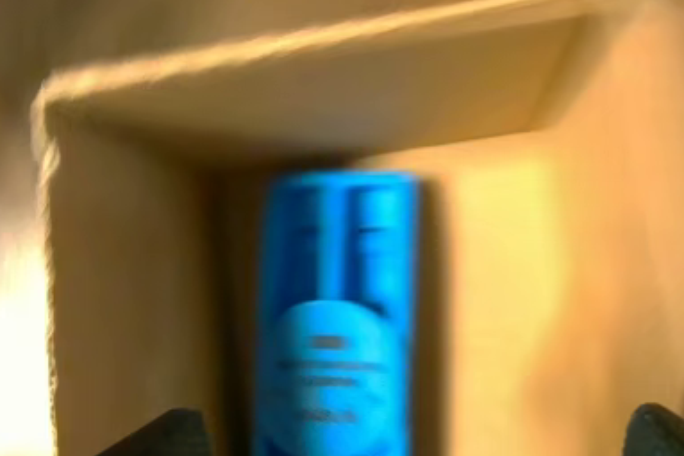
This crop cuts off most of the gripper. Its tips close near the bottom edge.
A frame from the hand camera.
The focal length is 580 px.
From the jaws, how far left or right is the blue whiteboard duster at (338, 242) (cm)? I'd say 2.6 centimeters to the left.
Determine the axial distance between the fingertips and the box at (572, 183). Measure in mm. The box at (572, 183): 133 millimeters.
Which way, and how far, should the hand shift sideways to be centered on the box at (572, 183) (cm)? Close to 5.9 centimeters to the right.
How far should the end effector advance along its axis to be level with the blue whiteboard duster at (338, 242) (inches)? That'd be 4.5 inches.
